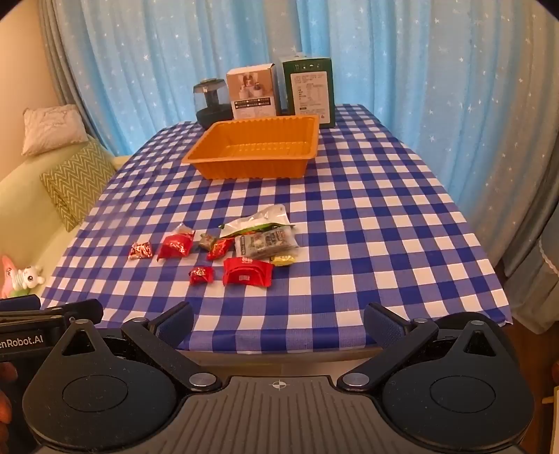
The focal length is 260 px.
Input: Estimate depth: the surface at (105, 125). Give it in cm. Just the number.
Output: 122.8
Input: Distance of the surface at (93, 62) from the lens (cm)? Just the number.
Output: 92.0
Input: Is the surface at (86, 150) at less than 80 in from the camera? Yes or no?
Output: yes
